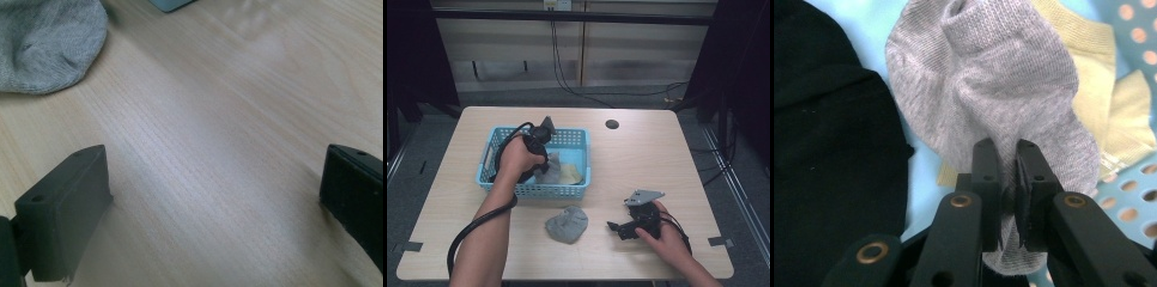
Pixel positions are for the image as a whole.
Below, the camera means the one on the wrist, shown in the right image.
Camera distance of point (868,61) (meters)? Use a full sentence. The distance between the lens and point (868,61) is 0.149 metres.
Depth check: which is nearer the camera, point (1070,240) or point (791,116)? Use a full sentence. Looking at point (1070,240) and point (791,116), the camera sits closer to point (1070,240).
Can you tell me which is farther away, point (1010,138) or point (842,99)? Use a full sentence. In this photo, of point (1010,138) and point (842,99), the more distant one is point (842,99).
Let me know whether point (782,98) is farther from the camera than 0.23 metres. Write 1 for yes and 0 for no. 0
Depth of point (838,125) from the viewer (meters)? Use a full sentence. Point (838,125) appears at a camera distance of 0.137 metres.
